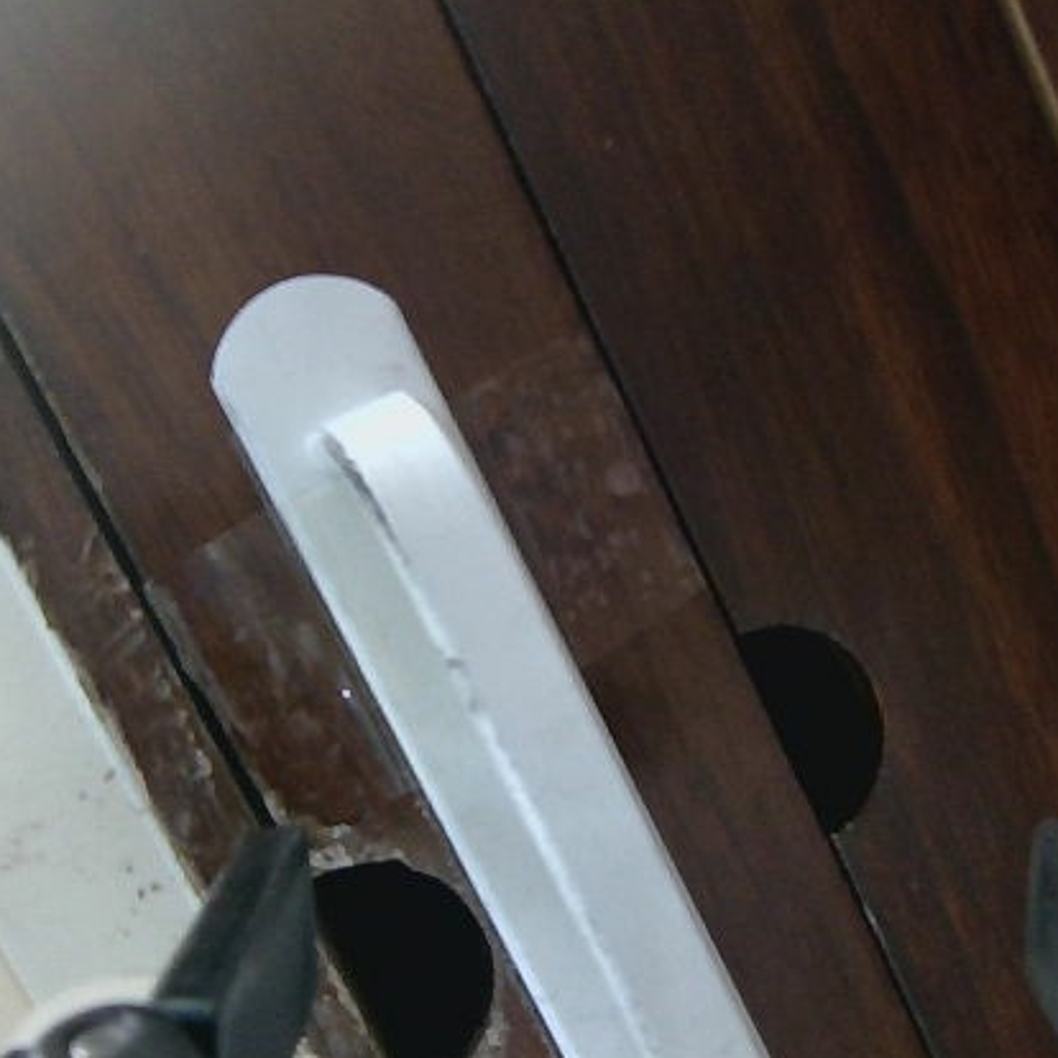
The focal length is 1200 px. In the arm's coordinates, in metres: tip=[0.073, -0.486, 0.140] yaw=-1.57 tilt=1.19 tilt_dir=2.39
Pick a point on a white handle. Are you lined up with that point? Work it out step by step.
White handle: at (558, 872)
Spot straight below the gripper: (668, 825)
Offset right in the image: about -0.002 m
Offset up in the image: about 0.000 m
Image right, in the arm's axes = (cos(yaw), sin(yaw)) = (cos(-1.57), sin(-1.57)) = (0.001, -1.000)
Image up, in the arm's axes = (-sin(yaw), cos(yaw)) = (1.000, 0.001)
Move = offset right * image right + offset up * image up = -0.002 * (0.001, -1.000) + 0.000 * (1.000, 0.001) = (0.000, 0.002) m
New position = tip + move = (0.073, -0.486) + (0.000, 0.002) = (0.073, -0.484) m
Distance to move = sqrt(0.000^2 + 0.002^2) = 0.002 m
Lined up (within 0.02 m)? 0.002 < 0.02, so yes
